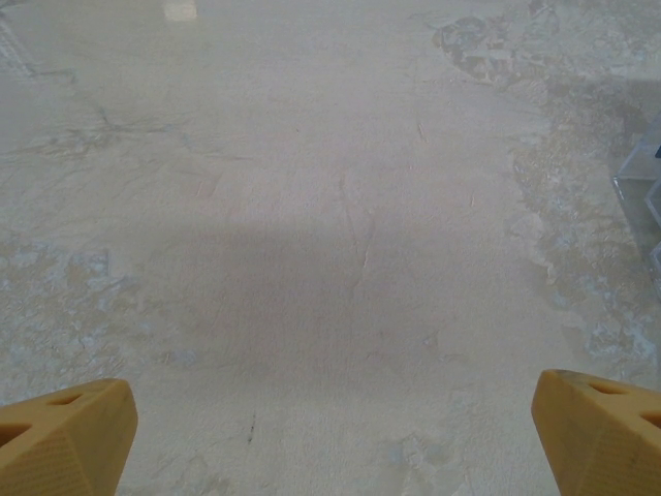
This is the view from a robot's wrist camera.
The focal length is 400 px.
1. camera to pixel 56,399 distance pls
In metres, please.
Roughly 0.081 metres
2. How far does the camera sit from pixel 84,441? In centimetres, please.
Roughly 7.7 centimetres
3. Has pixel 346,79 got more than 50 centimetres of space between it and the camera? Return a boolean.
False
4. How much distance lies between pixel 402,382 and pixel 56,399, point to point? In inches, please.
Roughly 6.7 inches
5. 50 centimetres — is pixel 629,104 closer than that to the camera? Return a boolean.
True
